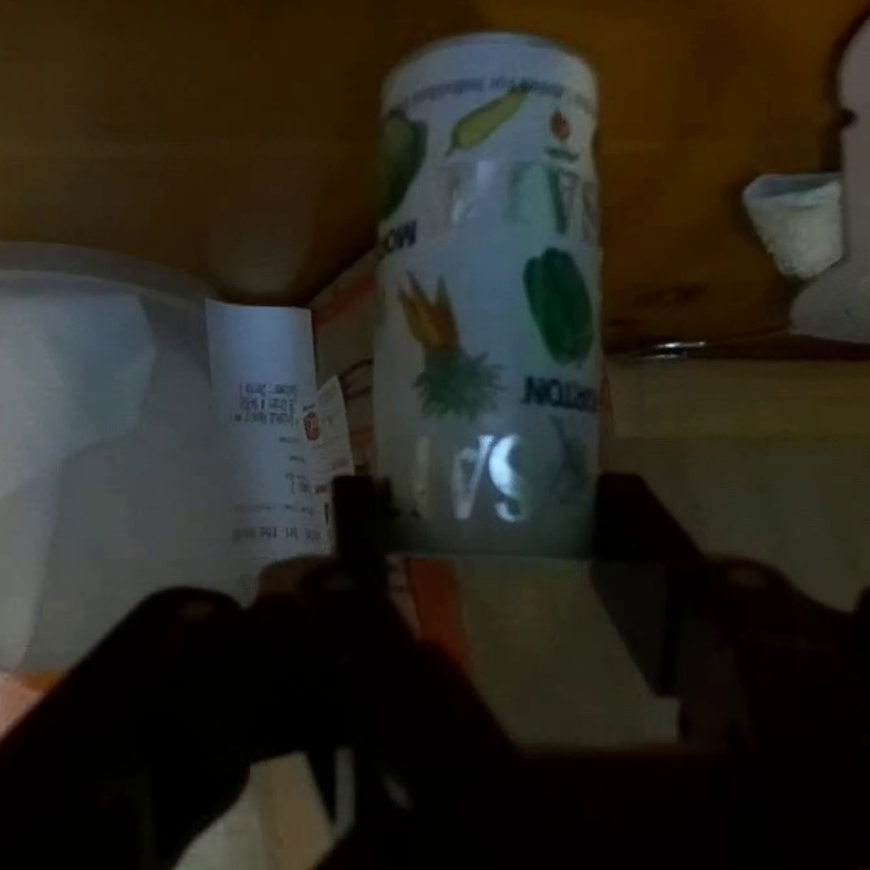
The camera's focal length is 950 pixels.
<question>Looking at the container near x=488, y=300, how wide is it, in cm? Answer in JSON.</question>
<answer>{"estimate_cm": 3.9}</answer>
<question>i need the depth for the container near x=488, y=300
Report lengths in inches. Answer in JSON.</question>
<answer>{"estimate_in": 6.2}</answer>
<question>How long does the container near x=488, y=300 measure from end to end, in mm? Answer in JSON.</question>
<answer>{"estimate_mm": 88}</answer>
